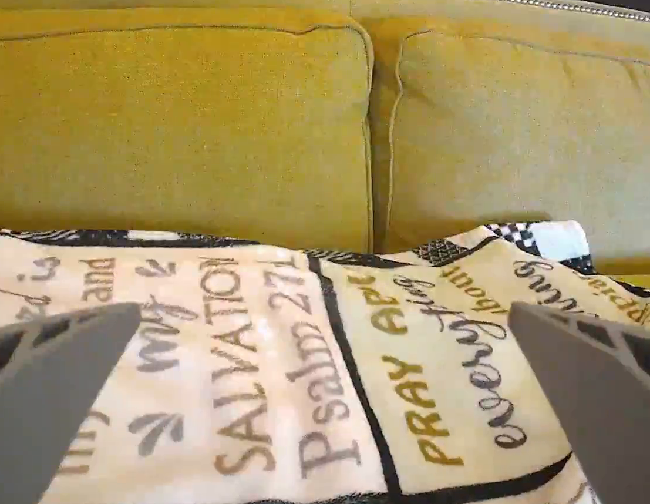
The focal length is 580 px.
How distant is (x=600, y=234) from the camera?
71.3 centimetres

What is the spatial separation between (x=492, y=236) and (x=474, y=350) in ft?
0.77

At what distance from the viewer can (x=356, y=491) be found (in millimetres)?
331

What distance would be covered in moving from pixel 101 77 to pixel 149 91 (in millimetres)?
55

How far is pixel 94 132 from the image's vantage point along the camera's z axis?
1.932 ft

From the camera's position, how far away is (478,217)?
70.1 cm

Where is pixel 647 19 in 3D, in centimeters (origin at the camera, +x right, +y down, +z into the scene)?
(58.2, -40.2, 93.1)

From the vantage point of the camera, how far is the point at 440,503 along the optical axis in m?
0.33

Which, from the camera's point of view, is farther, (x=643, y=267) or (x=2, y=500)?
(x=643, y=267)

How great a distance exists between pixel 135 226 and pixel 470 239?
0.37 metres

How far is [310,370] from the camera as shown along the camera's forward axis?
0.42 metres

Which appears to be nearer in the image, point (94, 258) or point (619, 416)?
point (619, 416)

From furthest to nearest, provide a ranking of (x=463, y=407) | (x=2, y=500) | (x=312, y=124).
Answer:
1. (x=312, y=124)
2. (x=463, y=407)
3. (x=2, y=500)

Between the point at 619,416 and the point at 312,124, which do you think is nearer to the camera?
the point at 619,416

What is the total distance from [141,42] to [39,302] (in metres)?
0.32

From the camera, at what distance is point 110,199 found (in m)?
0.60

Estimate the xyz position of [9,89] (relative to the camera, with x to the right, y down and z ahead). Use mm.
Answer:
(-344, -168, 578)

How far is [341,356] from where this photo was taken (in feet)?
1.42

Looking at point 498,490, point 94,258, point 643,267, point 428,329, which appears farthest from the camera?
point 643,267

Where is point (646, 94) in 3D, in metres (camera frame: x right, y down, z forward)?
(0.438, -0.203, 0.723)

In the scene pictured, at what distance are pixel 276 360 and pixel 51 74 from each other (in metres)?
0.41

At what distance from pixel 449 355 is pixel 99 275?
0.941ft

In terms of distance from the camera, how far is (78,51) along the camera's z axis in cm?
59.2
